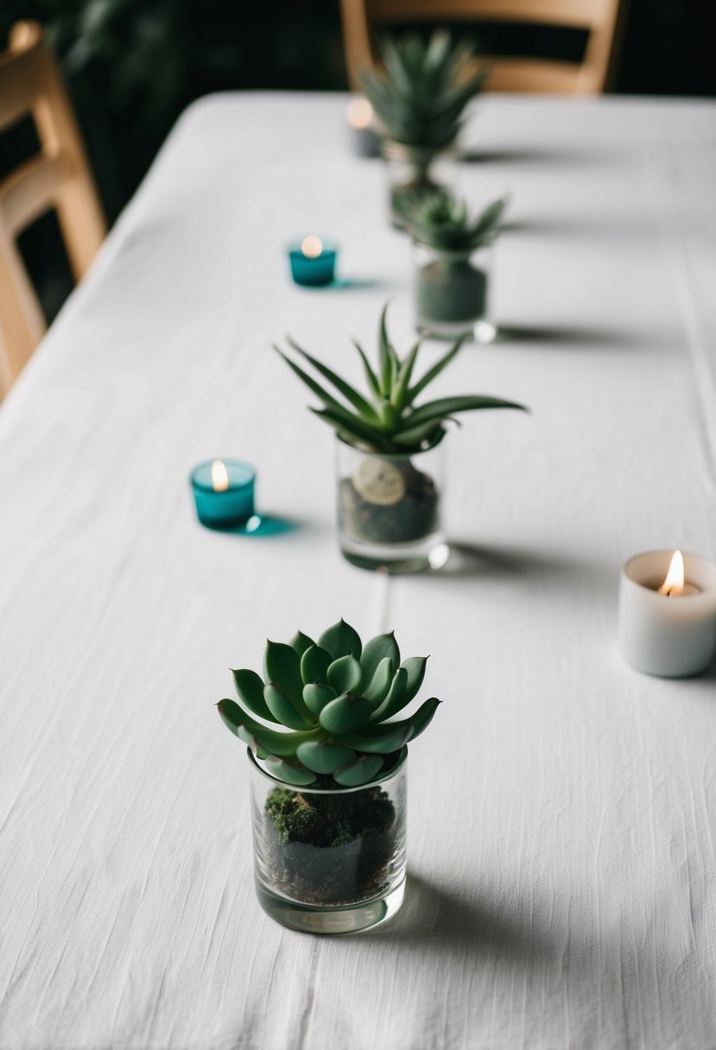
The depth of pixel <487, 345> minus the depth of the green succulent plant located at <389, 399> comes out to 33 centimetres.
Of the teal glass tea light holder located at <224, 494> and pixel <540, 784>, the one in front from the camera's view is pixel <540, 784>.
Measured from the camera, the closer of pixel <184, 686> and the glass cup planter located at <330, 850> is the glass cup planter located at <330, 850>.
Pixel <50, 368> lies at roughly 151 centimetres from the camera.
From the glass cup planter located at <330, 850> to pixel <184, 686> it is 21 centimetres.
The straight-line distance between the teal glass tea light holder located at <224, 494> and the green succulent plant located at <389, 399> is 14 centimetres.
